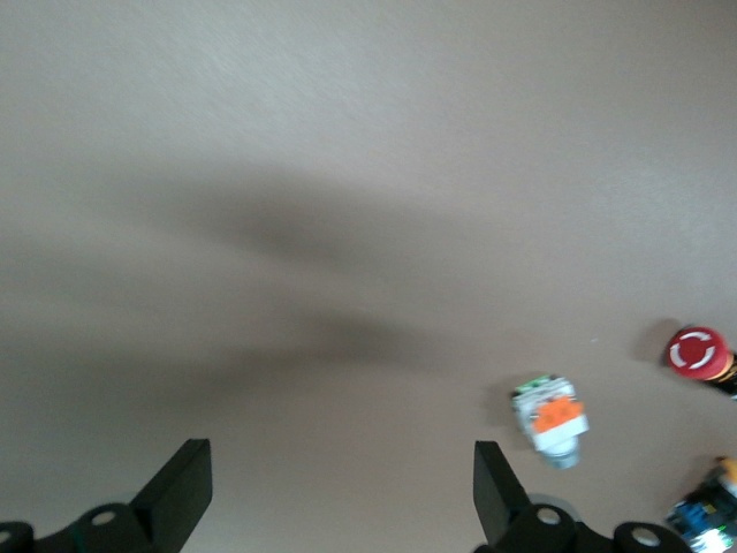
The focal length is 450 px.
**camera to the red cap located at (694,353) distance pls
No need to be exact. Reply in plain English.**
The estimated depth of the red cap located at (694,353) from the camera is 31 centimetres.

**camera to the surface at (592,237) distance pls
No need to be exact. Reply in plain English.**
The estimated depth of the surface at (592,237) from the camera is 29 centimetres.

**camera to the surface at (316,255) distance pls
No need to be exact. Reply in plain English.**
The estimated depth of the surface at (316,255) from the camera is 26 centimetres.

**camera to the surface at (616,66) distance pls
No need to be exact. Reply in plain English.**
The estimated depth of the surface at (616,66) from the camera is 26 centimetres.

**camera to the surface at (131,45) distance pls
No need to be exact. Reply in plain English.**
The estimated depth of the surface at (131,45) from the camera is 22 centimetres.

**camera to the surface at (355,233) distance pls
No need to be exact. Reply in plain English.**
The estimated depth of the surface at (355,233) from the camera is 26 centimetres.

